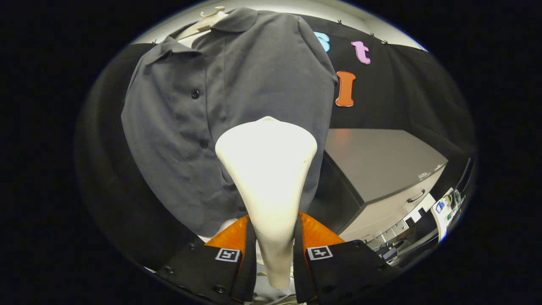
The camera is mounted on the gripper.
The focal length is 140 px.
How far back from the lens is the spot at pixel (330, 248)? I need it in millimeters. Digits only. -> 62
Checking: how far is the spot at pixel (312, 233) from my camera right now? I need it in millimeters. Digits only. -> 88
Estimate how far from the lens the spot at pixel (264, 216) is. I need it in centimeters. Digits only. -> 10.3
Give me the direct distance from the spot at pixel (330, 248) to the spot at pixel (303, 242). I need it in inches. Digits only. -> 0.8
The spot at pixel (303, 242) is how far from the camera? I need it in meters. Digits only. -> 0.077
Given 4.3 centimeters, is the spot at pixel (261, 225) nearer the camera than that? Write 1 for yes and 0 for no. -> 0
